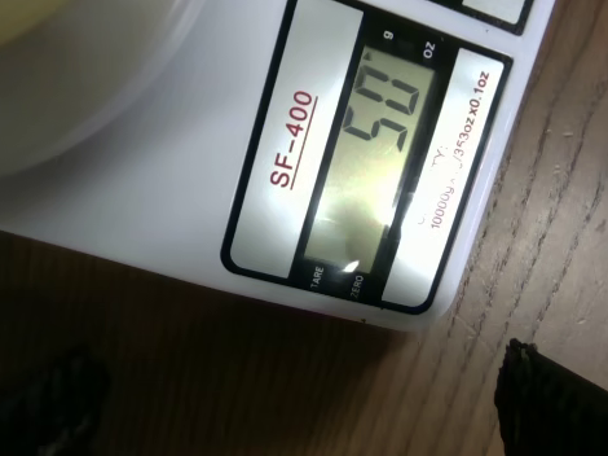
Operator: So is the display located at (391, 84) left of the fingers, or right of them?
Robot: Easy: right.
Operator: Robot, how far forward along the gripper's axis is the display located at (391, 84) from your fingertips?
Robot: Estimated 3.3 centimetres.
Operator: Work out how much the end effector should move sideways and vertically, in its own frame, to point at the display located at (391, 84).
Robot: It's 2.1 centimetres to the right and 5.8 centimetres up.
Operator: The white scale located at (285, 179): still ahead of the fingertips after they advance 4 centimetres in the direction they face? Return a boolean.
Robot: False
